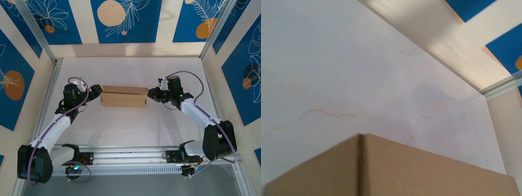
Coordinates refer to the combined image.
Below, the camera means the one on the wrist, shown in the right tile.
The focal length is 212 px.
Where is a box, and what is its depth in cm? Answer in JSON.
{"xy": [423, 180], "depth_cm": 15.2}
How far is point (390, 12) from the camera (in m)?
0.502
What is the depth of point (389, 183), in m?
0.127
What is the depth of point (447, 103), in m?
0.602
